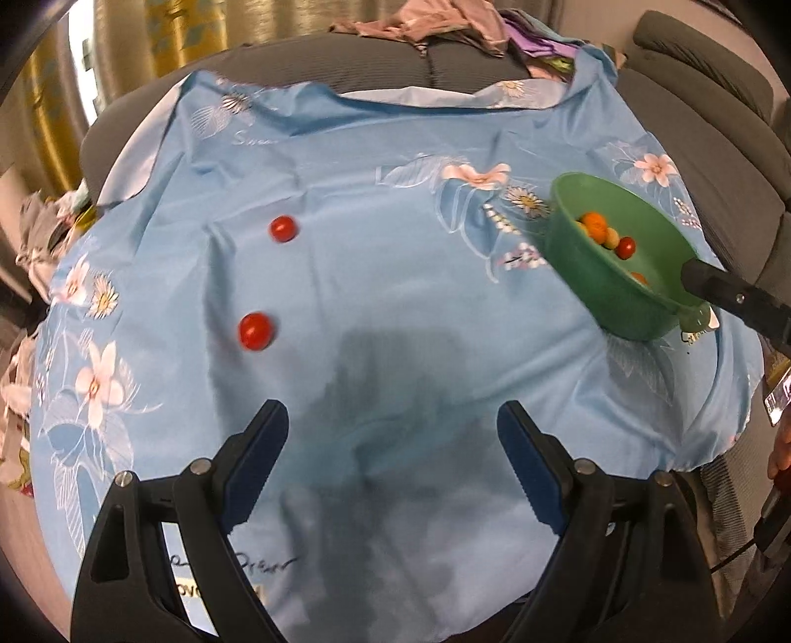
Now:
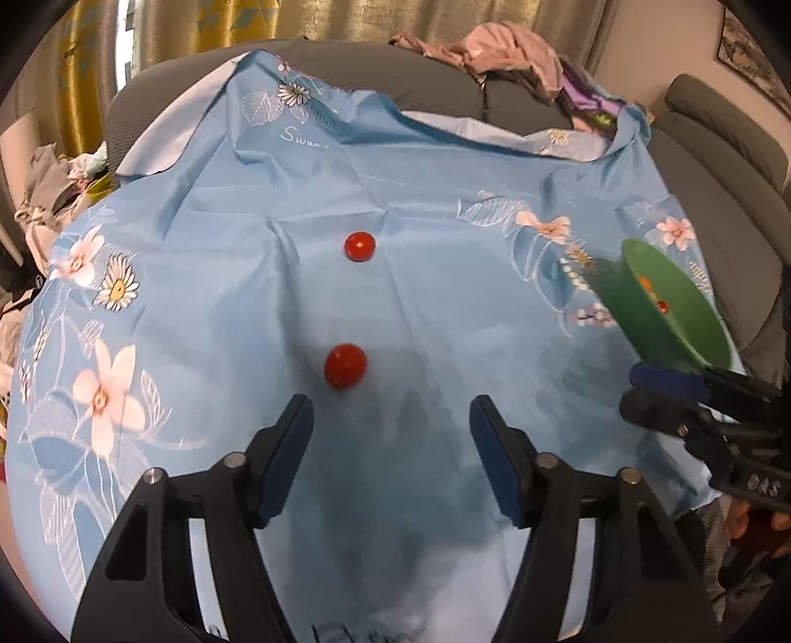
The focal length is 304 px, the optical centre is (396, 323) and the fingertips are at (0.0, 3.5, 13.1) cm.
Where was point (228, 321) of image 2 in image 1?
[176, 311]
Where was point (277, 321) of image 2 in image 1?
[204, 306]
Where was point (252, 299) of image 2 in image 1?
[191, 291]
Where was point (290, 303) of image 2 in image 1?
[218, 290]
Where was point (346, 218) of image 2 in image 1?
[269, 207]
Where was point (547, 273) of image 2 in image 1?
[474, 222]
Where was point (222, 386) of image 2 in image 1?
[173, 361]
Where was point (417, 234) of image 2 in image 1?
[340, 207]
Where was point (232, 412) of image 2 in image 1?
[180, 380]
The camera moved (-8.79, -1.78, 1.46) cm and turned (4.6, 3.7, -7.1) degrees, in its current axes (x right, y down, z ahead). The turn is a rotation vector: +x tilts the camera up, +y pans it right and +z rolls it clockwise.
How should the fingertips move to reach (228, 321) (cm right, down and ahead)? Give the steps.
In image 1: (176, 311)
Lens distortion: too large to triangulate
Depth ~ 19.5 cm
Right of the camera ~ -12.2 cm
Down from the camera ~ -0.2 cm
Offset = (right, down, depth) - fingertips = (-12.2, -0.2, 19.5) - (0.0, 3.5, 13.1) = (-12.2, -3.7, 6.4) cm
If I closed now, would that point be between the fingertips? no
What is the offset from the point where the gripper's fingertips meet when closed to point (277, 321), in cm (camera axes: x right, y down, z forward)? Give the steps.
In image 1: (204, 306)
Lens distortion: too large to triangulate
Depth ~ 17.9 cm
Right of the camera ~ -7.4 cm
Down from the camera ~ -0.1 cm
Offset = (right, down, depth) - fingertips = (-7.4, -0.1, 17.9) - (0.0, 3.5, 13.1) = (-7.4, -3.6, 4.8) cm
If I closed now, would that point be between the fingertips? no
